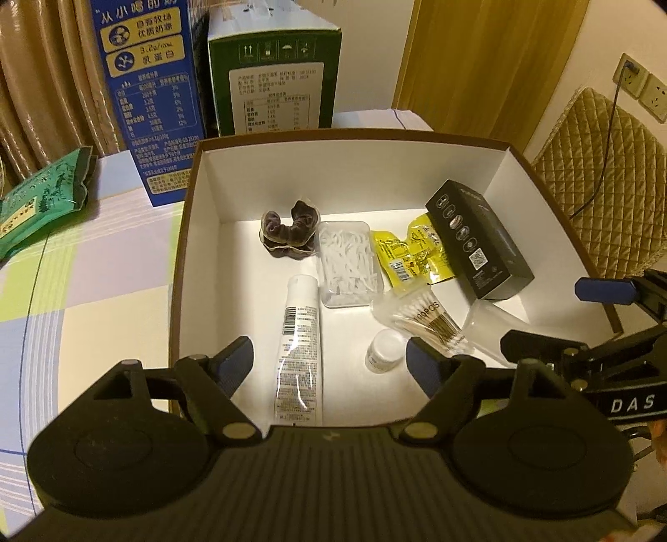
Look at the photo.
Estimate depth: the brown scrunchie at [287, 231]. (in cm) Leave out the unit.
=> 30.2
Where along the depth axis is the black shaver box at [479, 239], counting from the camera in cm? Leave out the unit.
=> 27.9
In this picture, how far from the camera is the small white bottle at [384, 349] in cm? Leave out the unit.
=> 23.4
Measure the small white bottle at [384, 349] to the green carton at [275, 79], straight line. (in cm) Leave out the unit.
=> 26.5
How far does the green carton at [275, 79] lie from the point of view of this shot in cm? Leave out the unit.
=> 26.0
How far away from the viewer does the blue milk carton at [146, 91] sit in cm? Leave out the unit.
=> 22.7
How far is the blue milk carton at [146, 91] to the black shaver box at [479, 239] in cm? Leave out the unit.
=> 35.8
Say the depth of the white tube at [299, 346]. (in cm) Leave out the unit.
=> 25.5
